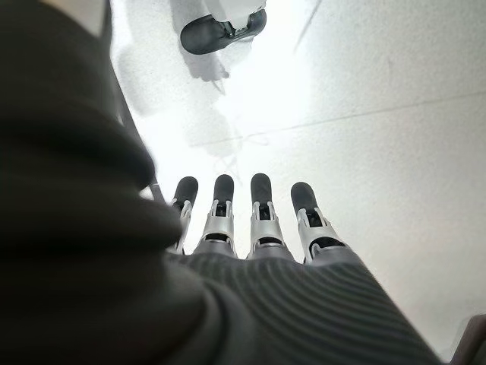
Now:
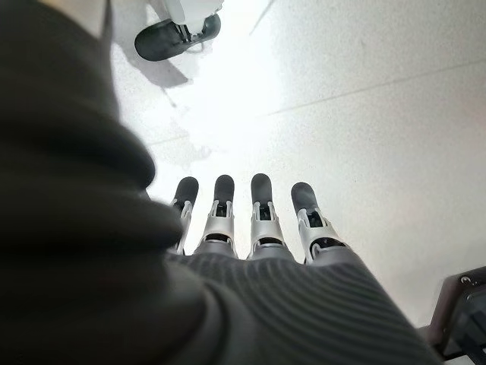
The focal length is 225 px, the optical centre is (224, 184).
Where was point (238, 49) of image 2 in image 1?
[256, 65]
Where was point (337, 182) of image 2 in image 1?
[354, 203]
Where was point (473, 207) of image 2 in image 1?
out of view
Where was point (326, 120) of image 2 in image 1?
[345, 139]
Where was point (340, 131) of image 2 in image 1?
[360, 151]
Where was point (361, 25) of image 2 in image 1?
[388, 42]
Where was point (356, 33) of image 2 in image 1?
[383, 51]
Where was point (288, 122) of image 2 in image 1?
[304, 138]
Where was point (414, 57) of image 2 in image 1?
[449, 77]
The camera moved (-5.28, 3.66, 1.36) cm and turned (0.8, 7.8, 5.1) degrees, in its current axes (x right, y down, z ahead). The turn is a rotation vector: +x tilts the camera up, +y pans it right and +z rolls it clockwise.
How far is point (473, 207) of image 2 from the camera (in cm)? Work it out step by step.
Match in image 1: out of view, so can't triangulate
Depth by eye ≈ 68.6 cm
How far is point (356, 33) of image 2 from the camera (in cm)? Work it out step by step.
Match in image 1: (383, 51)
Lens distortion: small
Corrected for the turn = (383, 51) rotated by (-0.8, -7.8, -5.1) degrees = (329, 54)
Parallax in x = 329 - 356 = -27 px
Pixels from centre = 329 - 224 = 105 px
Depth = (focal length × move right - pixels from centre × move ahead) / parallax = (225 × (-5.28) - 105 × 1.36) / (-27) = (-1188 - 142.8) / (-27) = -1330.8 / (-27) = 49.3 cm
